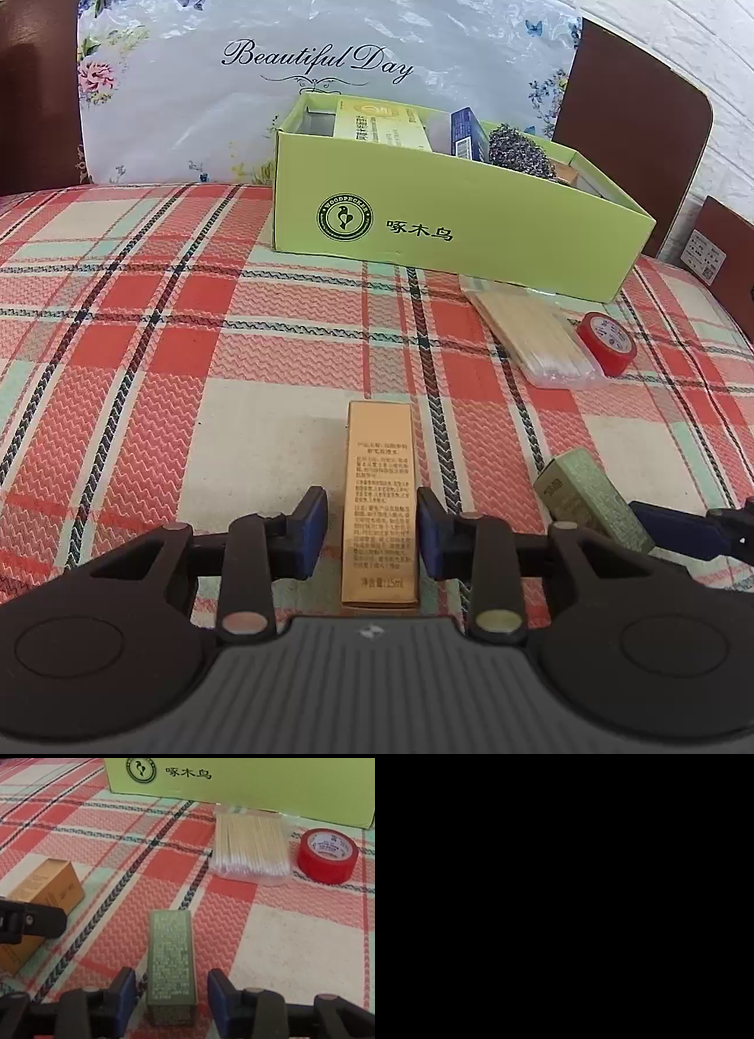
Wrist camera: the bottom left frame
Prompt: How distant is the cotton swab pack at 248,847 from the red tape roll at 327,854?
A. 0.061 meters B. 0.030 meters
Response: A

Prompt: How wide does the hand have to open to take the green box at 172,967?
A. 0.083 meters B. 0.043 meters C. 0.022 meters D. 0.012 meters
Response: C

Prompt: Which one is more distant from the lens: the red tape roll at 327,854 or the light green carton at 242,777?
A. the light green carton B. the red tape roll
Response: A

